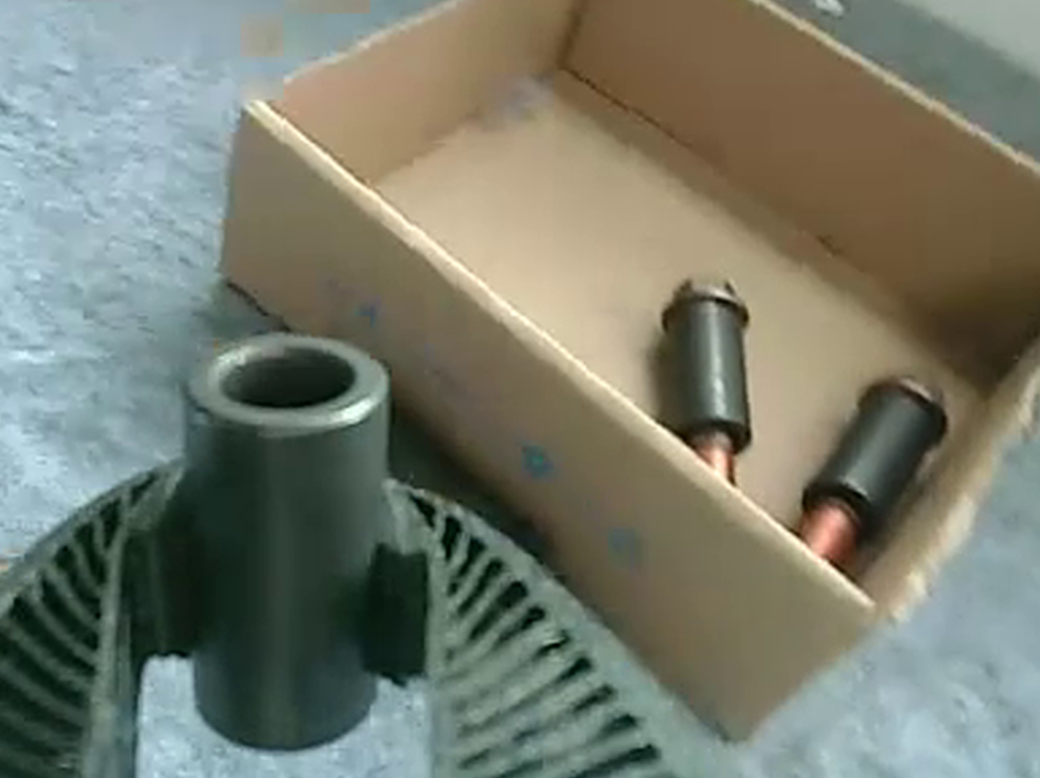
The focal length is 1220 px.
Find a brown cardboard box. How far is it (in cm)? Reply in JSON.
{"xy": [479, 198], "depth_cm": 32.9}
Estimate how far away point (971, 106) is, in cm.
40.8
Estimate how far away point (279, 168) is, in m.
0.25
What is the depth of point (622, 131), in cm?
35.9
